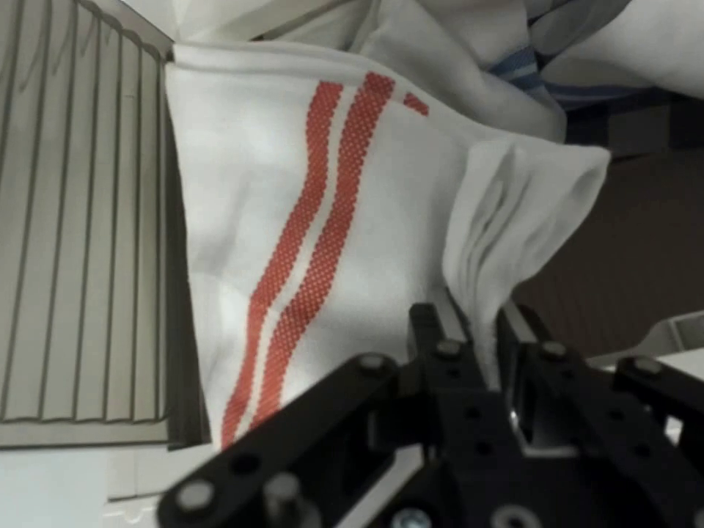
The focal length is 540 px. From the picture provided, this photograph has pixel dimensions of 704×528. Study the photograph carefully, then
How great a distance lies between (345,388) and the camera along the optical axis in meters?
0.110

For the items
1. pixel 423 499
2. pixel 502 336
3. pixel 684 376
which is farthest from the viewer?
pixel 502 336

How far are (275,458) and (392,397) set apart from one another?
0.108 ft

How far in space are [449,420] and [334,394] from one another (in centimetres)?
2.5

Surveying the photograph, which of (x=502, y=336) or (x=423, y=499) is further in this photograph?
(x=502, y=336)

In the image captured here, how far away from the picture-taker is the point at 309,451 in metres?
0.093

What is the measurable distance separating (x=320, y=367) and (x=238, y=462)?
110 mm

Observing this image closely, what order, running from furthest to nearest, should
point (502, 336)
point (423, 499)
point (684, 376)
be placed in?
1. point (502, 336)
2. point (684, 376)
3. point (423, 499)

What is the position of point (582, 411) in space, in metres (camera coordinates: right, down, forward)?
(0.043, 0.027, 0.098)

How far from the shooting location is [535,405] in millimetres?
126

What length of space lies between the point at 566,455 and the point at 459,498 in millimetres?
32

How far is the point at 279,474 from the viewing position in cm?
8.7

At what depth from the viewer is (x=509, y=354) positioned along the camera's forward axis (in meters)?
0.141

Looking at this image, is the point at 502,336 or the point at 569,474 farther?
the point at 502,336

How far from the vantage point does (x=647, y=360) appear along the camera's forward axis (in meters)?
0.122

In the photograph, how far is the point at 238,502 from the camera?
8.1 cm

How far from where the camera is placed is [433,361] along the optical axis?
0.407 ft

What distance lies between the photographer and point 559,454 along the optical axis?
0.323 ft

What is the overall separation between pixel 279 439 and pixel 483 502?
0.124 feet

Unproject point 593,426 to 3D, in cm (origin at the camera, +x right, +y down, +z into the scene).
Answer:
(4.3, 2.9, 9.4)

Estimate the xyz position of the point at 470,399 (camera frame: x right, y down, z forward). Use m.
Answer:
(0.022, 0.026, 0.101)
